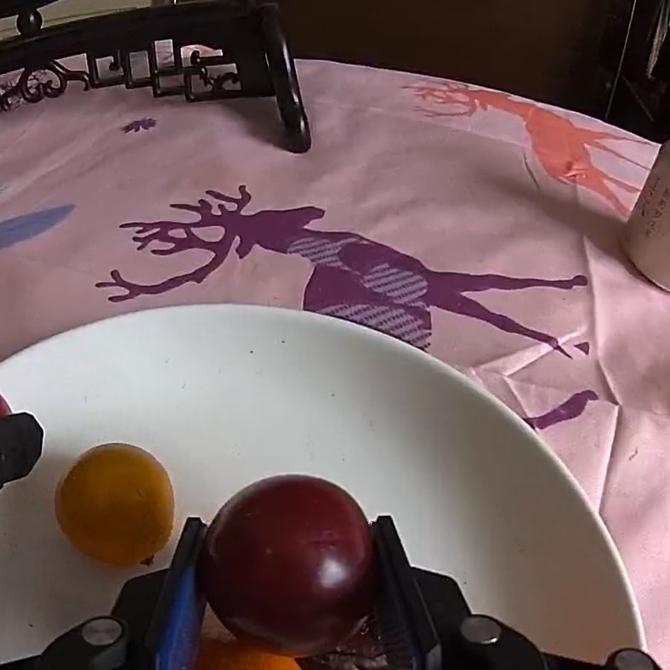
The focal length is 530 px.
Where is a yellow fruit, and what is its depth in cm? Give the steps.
Pixel: (113, 503)
Edge pixels: (74, 462), (161, 549)
Apparent size = sqrt((161 - 74)^2 + (549 - 462)^2) = 123 px
Real size ≈ 3.5 cm
Distance = focal length * real size / apparent size = 530 * 3.5 / 123 = 15.1 cm
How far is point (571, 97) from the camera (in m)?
0.741
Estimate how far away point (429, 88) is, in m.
0.393
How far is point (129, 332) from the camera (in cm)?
17.8
